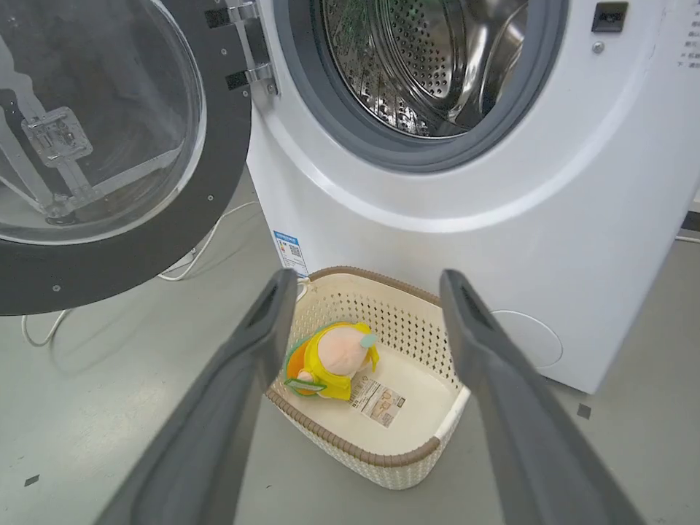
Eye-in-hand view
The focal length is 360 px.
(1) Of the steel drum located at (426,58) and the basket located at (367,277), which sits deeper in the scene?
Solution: steel drum
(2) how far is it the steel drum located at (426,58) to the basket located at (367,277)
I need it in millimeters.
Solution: 463
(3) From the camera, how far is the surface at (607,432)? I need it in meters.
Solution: 0.482
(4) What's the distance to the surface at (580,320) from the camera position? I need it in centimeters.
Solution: 42.7
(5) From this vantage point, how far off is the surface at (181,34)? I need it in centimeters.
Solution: 41.4
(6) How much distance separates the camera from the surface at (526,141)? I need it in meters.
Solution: 0.362
